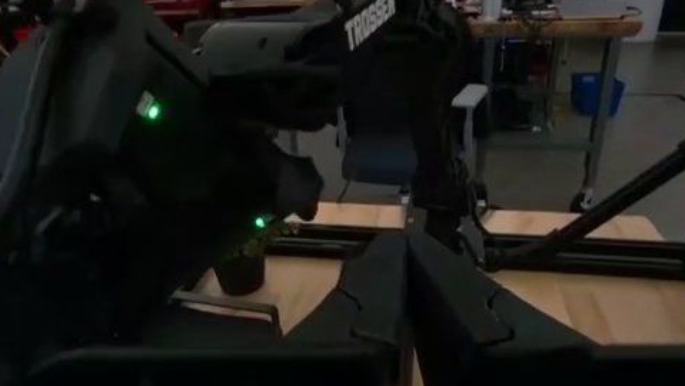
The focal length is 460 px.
What's the depth to point (292, 46), in millimeters? Leave out the unit. 229
How far off is point (260, 285) from whoever took this picture, in millimeters? Leave out the unit. 686
Which object lies further away from the lens, point (303, 170) or point (13, 312)? point (303, 170)
In this image, which is closer: point (617, 32) or point (546, 129)? point (617, 32)
please estimate depth for point (629, 259)
(Unit: millimeters) Leave out the unit. 668
In the actual world, point (629, 259) is how far from point (13, 312), in millimeters? Leave out the unit. 738
